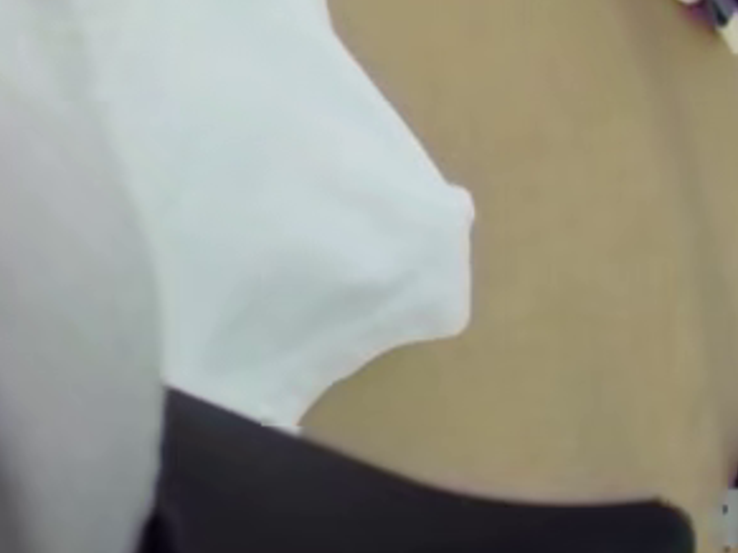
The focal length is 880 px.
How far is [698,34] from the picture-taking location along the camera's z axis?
73.5 cm

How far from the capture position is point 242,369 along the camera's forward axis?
31.9 centimetres

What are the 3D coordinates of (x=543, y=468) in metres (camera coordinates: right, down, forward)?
(0.105, 0.107, 0.487)

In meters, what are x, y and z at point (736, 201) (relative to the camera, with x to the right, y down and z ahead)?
(0.342, -0.053, 0.749)

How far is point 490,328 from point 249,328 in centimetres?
17.5

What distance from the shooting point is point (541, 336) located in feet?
1.615

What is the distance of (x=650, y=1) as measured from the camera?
668mm

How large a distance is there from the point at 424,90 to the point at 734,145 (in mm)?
452

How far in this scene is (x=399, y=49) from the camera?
43.0cm

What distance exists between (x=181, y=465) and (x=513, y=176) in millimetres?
438

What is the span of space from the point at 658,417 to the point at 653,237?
123 millimetres

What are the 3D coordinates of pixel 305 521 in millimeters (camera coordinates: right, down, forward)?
(-3, 16, 57)

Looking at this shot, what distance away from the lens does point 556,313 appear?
0.506m

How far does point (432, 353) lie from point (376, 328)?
0.071 meters

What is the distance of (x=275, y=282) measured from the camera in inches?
12.90

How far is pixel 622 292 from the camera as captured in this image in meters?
0.567

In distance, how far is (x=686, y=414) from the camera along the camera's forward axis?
632 mm
